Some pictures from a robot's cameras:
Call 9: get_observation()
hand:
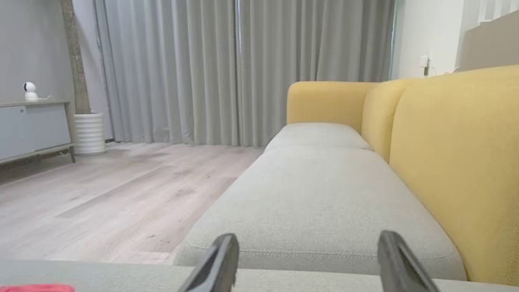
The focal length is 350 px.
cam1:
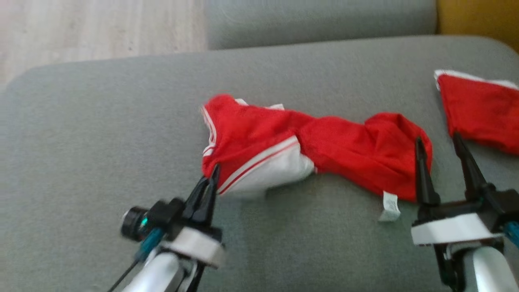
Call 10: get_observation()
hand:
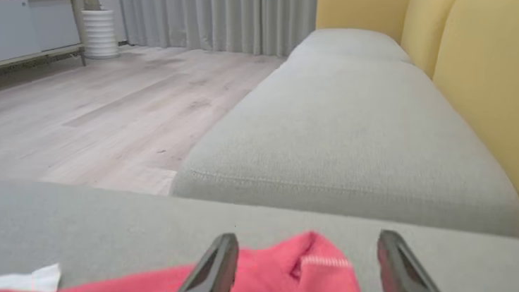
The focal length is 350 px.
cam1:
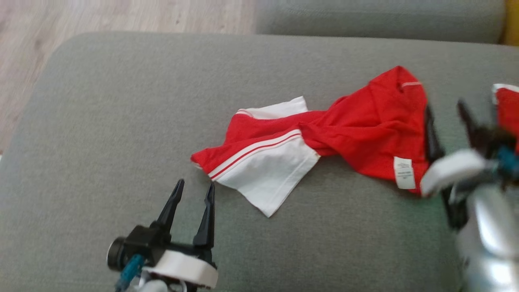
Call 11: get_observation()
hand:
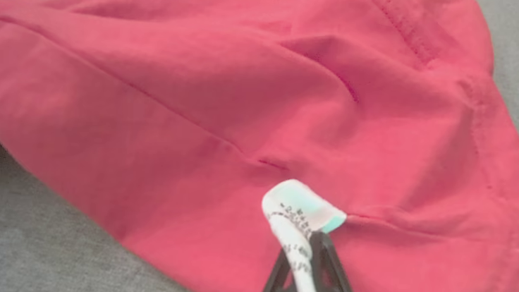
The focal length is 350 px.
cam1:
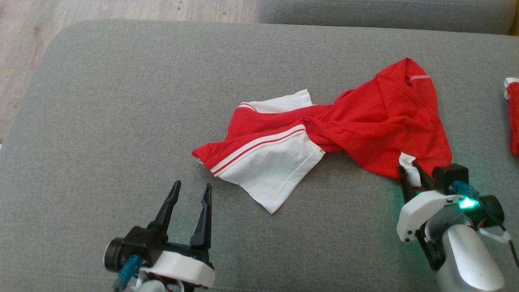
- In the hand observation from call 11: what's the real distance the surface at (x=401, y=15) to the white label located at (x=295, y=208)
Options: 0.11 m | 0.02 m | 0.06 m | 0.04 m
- 0.11 m
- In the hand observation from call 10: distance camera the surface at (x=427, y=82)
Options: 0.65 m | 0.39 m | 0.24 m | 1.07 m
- 1.07 m
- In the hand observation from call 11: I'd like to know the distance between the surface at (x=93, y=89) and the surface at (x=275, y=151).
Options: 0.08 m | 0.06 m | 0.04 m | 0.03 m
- 0.06 m
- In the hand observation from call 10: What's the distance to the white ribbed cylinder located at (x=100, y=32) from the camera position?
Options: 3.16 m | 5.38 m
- 3.16 m
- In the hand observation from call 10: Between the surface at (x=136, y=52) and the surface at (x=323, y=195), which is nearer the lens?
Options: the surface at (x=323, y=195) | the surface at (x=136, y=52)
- the surface at (x=323, y=195)
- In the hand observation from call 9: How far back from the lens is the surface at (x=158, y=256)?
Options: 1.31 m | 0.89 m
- 1.31 m
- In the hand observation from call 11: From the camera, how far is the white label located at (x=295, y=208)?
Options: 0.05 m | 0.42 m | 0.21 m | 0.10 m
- 0.10 m
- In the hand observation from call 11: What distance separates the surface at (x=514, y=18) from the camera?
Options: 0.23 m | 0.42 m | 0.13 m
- 0.23 m
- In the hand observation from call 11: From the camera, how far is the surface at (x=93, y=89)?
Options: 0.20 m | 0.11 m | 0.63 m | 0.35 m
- 0.11 m
